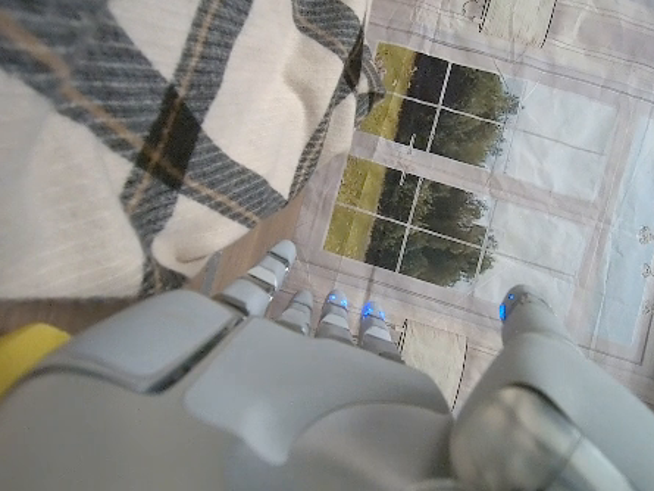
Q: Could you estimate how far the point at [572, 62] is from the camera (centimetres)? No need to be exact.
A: 50 centimetres
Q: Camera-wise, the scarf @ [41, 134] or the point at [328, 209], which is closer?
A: The scarf @ [41, 134]
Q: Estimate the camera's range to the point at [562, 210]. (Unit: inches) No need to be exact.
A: 19 inches
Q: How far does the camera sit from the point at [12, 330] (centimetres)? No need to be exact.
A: 12 centimetres
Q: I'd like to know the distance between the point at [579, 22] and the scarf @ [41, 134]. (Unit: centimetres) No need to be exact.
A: 71 centimetres
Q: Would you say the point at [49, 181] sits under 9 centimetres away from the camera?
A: No
